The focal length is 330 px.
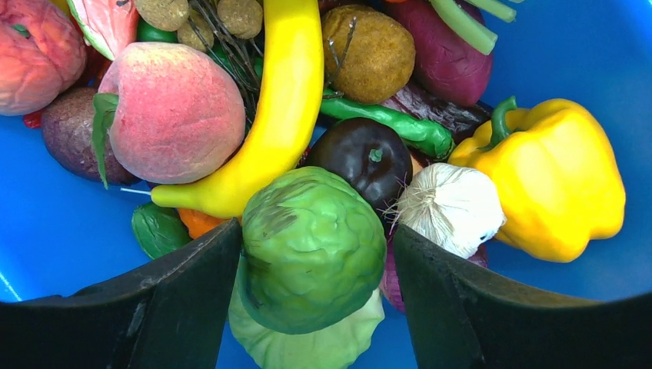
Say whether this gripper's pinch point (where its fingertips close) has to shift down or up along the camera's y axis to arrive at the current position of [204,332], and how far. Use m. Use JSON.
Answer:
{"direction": "down", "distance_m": 0.027}

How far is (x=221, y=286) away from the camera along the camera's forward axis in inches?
4.73

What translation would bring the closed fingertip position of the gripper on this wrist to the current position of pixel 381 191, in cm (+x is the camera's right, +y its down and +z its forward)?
(3.4, -1.7, 2.6)

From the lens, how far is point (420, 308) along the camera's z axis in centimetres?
10.5

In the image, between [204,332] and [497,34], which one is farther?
[497,34]

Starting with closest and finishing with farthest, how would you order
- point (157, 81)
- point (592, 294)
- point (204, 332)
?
point (204, 332), point (157, 81), point (592, 294)

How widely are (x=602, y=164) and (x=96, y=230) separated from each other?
0.28m

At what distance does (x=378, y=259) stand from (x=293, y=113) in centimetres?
8.5

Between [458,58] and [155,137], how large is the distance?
0.530ft

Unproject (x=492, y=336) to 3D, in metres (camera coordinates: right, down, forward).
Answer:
(0.032, 0.028, 0.061)

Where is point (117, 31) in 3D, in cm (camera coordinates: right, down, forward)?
(-10.0, -7.7, 16.2)

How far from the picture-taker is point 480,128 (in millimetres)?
210

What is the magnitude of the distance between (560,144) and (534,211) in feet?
0.11

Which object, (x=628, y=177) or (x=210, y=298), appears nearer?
(x=210, y=298)

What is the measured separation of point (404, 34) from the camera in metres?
0.18

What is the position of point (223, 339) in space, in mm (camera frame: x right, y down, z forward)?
(-62, 97, 212)

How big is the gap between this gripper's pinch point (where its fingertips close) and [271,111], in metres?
0.07

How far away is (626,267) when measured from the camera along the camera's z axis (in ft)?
0.53

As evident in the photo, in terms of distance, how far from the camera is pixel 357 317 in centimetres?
18.1

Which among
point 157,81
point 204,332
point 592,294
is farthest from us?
point 592,294

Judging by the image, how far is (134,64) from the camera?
143 millimetres

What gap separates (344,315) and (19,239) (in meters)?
0.16

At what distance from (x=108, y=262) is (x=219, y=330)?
0.360 feet

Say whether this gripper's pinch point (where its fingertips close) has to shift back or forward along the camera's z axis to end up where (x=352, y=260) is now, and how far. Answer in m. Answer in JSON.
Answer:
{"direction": "back", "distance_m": 0.026}

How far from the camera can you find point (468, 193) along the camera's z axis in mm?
152

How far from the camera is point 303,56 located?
0.547 feet

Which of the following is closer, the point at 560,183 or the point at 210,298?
the point at 210,298
